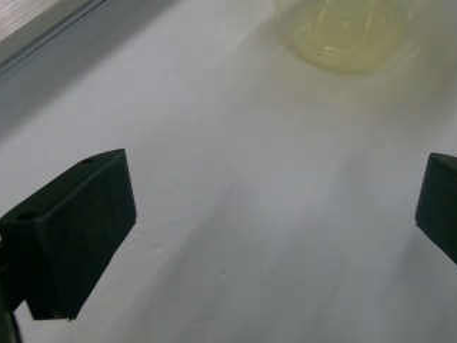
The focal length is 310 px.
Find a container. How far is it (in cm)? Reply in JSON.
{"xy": [350, 33], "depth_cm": 17.3}
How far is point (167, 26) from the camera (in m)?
0.187
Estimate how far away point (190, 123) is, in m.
0.153
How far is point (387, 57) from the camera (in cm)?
16.5
